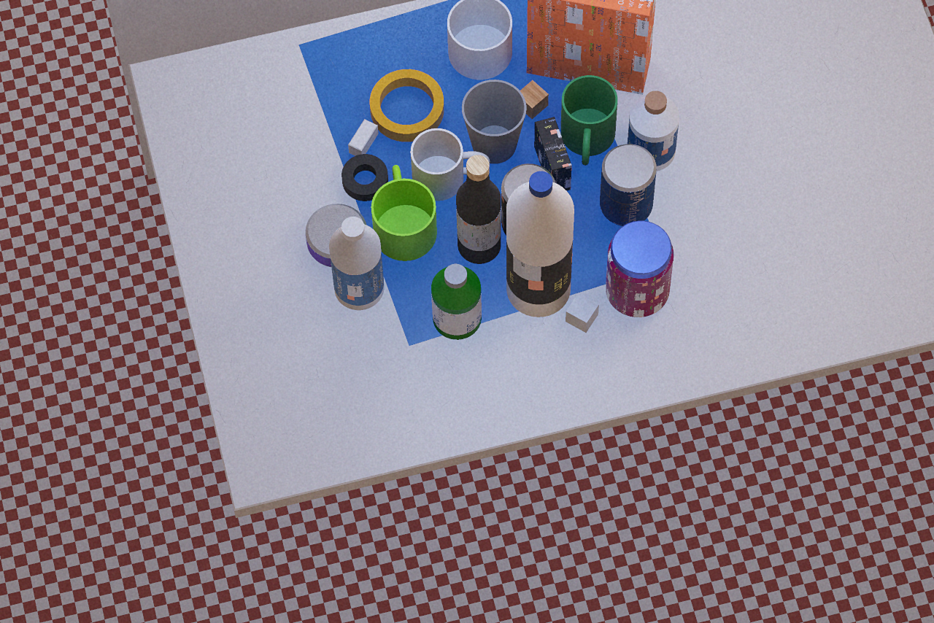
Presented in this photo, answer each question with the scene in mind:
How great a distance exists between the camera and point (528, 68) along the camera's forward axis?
4.11 meters

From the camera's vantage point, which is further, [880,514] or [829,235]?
[880,514]

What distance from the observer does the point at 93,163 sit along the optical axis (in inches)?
190.09

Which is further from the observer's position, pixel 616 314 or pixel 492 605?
pixel 492 605

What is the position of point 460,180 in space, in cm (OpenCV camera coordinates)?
(-0.9, -18.1, 402.2)

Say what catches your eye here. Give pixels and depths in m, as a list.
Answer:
- block (581,312): 3.922 m

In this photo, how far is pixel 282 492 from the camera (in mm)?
3850

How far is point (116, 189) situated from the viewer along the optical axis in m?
4.81

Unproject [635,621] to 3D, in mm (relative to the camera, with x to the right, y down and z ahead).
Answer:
(260, 478, 4472)

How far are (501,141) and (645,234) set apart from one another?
0.853 feet

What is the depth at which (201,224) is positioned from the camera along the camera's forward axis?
4023 millimetres

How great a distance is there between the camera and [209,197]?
404.1 centimetres

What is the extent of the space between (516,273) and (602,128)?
0.27 metres

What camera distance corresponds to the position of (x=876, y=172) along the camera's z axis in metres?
4.04

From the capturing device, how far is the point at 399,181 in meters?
3.96

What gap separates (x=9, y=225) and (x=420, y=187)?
1.07 metres

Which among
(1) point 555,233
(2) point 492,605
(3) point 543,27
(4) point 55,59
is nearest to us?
(1) point 555,233

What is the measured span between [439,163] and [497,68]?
0.17 m
